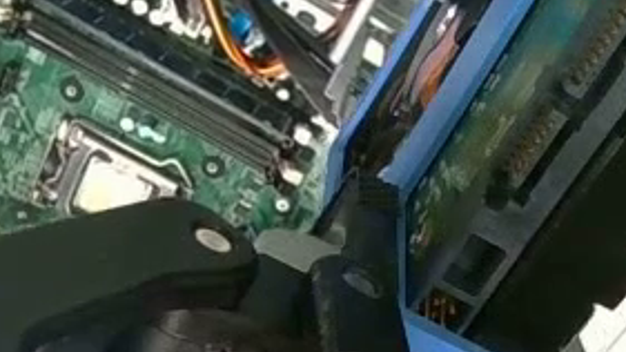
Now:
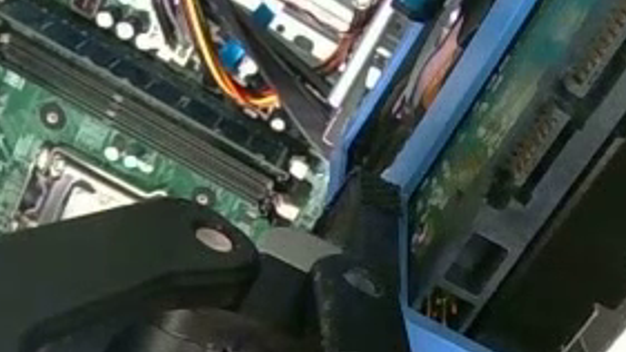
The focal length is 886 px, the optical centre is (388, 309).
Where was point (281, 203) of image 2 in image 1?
[287, 169]
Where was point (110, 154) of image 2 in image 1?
[125, 125]
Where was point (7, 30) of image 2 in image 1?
[30, 7]
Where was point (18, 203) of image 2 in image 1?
[39, 174]
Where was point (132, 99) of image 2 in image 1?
[146, 72]
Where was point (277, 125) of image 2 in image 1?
[282, 95]
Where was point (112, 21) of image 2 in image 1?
out of view
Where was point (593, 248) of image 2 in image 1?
moved
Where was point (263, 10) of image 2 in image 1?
out of view
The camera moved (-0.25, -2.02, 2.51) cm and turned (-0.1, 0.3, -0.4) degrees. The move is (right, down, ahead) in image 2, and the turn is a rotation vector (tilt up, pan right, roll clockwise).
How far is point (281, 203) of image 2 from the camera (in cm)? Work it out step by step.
In image 1: (287, 169)
Lens distortion: small
Without the rotation = (287, 169) rotated by (0.1, -0.3, 0.4) degrees = (283, 167)
Disparity in y = 167 − 203 = -36 px
Pixels from centre = 167 − 309 = -142 px
Depth = (focal length × move down − pixels from centre × move ahead) ÷ disparity = (886 × (-2.02) − (-142) × 2.51) ÷ (-36) = (-1789.72 − (-356.42)) ÷ (-36) = -1433.3 ÷ (-36) = 39.8 cm
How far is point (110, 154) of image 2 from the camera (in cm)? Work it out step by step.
In image 1: (125, 125)
Lens distortion: small
Without the rotation = (125, 125) rotated by (0.1, -0.3, 0.4) degrees = (121, 121)
Disparity in y = 121 − 154 = -33 px
Pixels from centre = 121 − 309 = -188 px
Depth = (focal length × move down − pixels from centre × move ahead) ÷ disparity = (886 × (-2.02) − (-188) × 2.51) ÷ (-33) = (-1789.72 − (-471.88)) ÷ (-33) = -1317.84 ÷ (-33) = 39.9 cm
